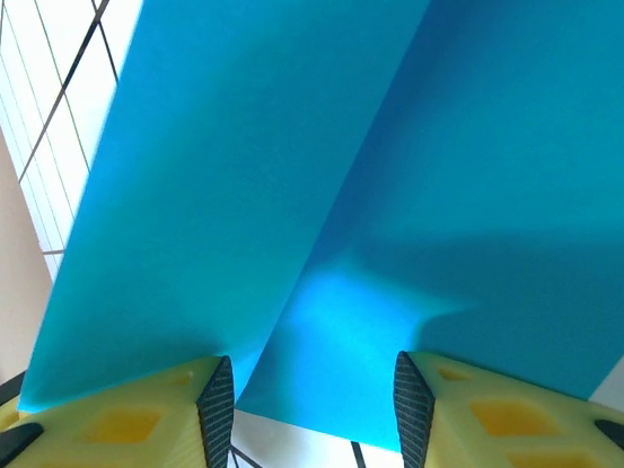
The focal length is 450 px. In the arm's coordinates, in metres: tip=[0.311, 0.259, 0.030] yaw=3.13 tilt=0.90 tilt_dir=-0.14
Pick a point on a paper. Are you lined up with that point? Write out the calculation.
Paper: pixel (282, 162)
Going straight down, the gripper lands at: (363, 348)
Offset right in the picture ≈ -0.002 m
Offset up in the picture ≈ 0.046 m
Picture right, in the arm's axes = (cos(yaw), sin(yaw)) = (cos(3.13), sin(3.13)) = (-1.000, 0.012)
Picture up, in the arm's axes = (-sin(yaw), cos(yaw)) = (-0.012, -1.000)
Move = offset right × picture right + offset up × picture up = -0.002 × (-1.000, 0.012) + 0.046 × (-0.012, -1.000) = (0.001, -0.046) m
New position = tip + move = (0.311, 0.259) + (0.001, -0.046) = (0.312, 0.213) m
Length of the move = √(0.001² + (-0.046)²) = 0.046 m
Lined up (within 0.02 m)? 0.046 ≥ 0.02, so no
